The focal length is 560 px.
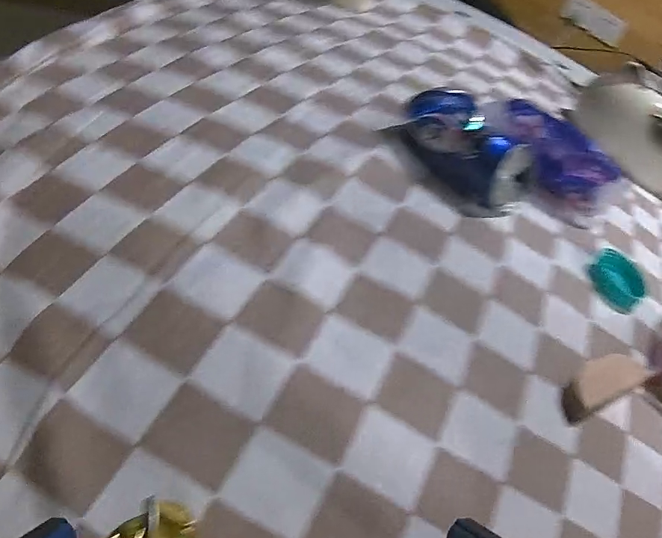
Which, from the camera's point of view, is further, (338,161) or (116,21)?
(116,21)

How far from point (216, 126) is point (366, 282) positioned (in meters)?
0.162

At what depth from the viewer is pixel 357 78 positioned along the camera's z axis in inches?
19.89

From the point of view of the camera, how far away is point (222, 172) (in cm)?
34.2

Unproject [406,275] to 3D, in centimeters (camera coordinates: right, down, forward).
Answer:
(4.3, 0.3, 32.3)

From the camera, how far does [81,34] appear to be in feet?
1.415

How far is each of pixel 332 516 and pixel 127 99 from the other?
321mm

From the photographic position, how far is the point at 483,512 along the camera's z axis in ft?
0.748

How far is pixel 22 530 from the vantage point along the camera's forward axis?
0.162m

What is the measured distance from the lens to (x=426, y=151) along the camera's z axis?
1.326 ft

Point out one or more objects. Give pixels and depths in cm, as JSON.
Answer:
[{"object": "checked cloth", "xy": [113, 298], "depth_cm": 24.9}]

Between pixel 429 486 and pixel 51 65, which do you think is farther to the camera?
pixel 51 65

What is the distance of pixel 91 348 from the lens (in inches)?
8.93

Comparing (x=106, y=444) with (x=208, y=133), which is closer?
(x=106, y=444)

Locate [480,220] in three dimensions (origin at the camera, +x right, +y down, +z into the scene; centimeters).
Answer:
(10.7, -3.7, 39.2)

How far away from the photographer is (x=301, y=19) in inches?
23.22

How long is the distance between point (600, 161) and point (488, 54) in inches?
13.11

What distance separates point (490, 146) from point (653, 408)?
206mm
